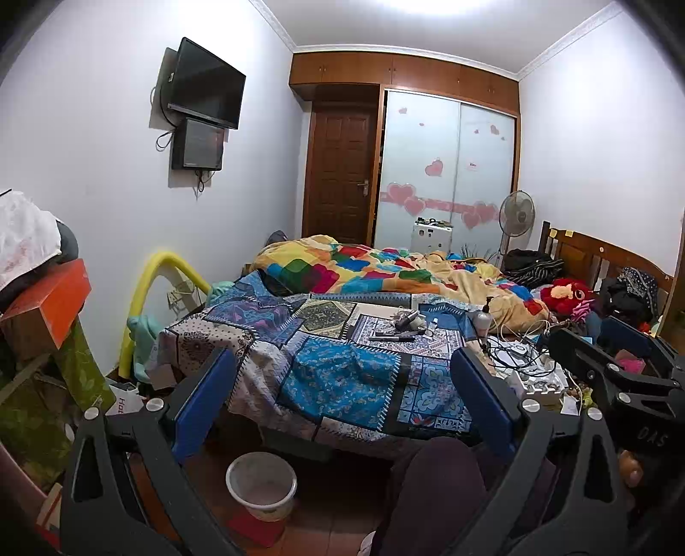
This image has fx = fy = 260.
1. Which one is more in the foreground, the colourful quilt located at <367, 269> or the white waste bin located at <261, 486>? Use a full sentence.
Measured from the camera, the closer of the colourful quilt located at <367, 269> and the white waste bin located at <261, 486> is the white waste bin.
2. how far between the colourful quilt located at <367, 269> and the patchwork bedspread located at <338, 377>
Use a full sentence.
Going straight from the colourful quilt located at <367, 269> to the patchwork bedspread located at <338, 377> covers 0.71 m.
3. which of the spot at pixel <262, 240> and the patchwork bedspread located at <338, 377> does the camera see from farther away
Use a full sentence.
Of the spot at pixel <262, 240> and the patchwork bedspread located at <338, 377>, the more distant from the viewpoint is the spot at pixel <262, 240>.
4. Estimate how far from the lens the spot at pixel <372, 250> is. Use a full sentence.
From the viewpoint of this photo, the spot at pixel <372, 250> is 1.64 m away.
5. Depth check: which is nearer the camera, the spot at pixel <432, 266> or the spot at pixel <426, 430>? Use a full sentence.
Of the two, the spot at pixel <432, 266> and the spot at pixel <426, 430>, the one nearest the camera is the spot at pixel <426, 430>.
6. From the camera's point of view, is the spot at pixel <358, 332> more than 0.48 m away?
yes
